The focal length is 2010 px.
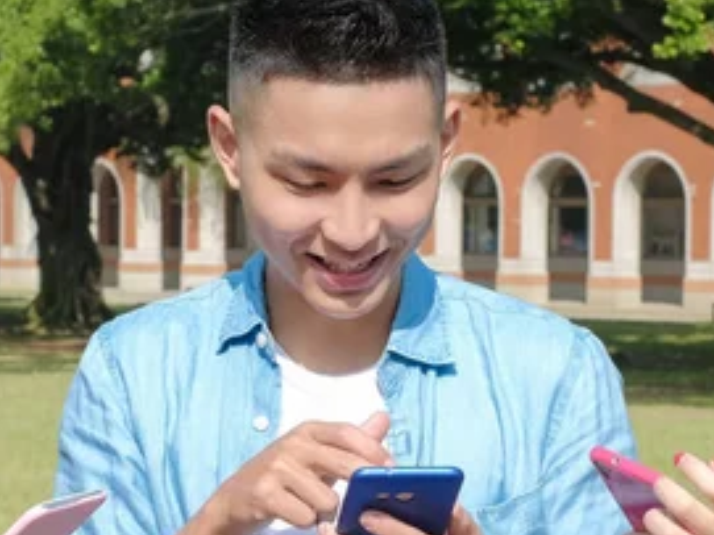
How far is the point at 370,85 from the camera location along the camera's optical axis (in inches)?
105

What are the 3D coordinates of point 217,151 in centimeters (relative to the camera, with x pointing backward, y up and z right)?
(-284, 16, -20)

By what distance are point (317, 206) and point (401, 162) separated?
0.42 feet

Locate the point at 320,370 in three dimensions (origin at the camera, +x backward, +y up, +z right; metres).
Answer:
(-2.94, -0.15, -0.05)

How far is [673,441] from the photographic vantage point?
1566cm

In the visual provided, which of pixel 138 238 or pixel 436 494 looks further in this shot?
pixel 138 238

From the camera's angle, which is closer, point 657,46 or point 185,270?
point 657,46

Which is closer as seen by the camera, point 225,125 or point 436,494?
point 436,494

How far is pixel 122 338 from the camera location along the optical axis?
2.91 meters

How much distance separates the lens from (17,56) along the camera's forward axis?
71.4 feet

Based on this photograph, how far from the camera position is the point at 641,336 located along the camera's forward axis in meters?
31.4

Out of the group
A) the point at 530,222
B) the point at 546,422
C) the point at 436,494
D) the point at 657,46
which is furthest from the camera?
the point at 530,222

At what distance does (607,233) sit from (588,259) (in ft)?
3.06

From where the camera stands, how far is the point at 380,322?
2915 millimetres

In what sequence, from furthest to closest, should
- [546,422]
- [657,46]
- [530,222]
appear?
[530,222] > [657,46] > [546,422]

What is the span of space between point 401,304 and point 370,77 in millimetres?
383

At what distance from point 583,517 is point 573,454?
0.09 meters

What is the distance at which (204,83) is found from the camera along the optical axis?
83.7 feet

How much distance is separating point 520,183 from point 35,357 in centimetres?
1991

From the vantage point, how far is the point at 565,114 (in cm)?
4285

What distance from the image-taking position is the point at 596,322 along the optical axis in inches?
1400

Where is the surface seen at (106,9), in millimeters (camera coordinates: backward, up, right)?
(-21096, 2704, -2622)

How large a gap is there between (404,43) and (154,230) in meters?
48.1
